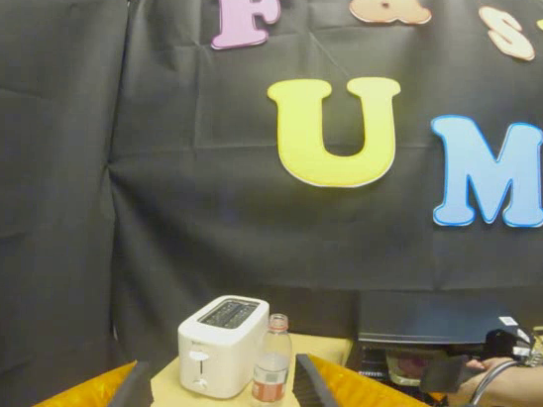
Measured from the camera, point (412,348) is forty-three centimetres away.
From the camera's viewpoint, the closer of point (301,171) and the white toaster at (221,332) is the white toaster at (221,332).
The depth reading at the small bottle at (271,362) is forty-eight centimetres.
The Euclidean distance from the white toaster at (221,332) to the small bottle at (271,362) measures twelve centimetres.
